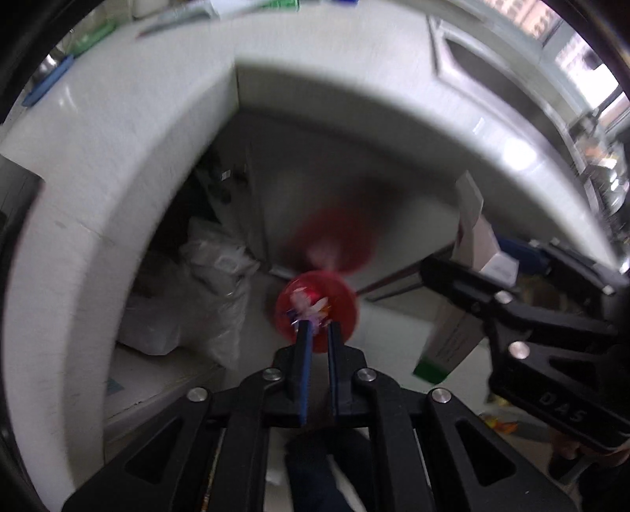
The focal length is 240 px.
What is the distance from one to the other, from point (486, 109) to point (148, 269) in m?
0.557

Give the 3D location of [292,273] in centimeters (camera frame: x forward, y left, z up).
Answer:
(77.7, 8.4, -2.9)

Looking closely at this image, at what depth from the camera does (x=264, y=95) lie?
159 mm

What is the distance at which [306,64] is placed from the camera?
0.403 feet

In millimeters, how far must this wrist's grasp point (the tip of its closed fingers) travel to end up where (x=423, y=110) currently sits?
161

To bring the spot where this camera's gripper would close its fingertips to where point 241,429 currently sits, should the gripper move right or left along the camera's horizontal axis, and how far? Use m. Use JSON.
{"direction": "left", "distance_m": 0.020}

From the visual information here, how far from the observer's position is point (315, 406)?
73.5cm

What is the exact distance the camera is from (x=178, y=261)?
467 millimetres

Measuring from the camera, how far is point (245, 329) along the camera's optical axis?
2.497 ft

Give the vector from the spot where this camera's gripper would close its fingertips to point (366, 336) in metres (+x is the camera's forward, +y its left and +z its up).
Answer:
(0.705, -0.175, -0.225)

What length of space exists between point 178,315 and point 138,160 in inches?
15.23

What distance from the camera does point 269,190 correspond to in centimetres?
32.3

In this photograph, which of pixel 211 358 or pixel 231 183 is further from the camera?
pixel 211 358

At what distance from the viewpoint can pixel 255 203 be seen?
37.1 centimetres

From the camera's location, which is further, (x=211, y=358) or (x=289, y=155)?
(x=211, y=358)

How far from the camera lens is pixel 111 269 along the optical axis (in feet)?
0.339

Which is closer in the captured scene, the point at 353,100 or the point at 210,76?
the point at 210,76

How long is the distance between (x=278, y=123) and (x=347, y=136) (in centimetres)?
6.5

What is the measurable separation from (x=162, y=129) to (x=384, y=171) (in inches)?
7.69

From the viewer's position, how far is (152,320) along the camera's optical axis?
337 millimetres

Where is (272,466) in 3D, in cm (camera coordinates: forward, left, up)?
(64.2, 17.0, -74.4)

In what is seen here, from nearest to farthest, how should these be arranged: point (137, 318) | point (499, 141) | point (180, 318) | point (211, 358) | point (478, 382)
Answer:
point (499, 141)
point (137, 318)
point (180, 318)
point (211, 358)
point (478, 382)

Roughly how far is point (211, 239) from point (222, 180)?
0.224 metres

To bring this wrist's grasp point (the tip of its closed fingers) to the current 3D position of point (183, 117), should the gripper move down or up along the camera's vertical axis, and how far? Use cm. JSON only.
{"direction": "up", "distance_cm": 12.8}

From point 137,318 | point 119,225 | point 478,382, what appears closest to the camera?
point 119,225

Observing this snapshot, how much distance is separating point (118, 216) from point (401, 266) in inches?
17.36

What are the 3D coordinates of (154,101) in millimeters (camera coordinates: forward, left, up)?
(85, 89, 88)
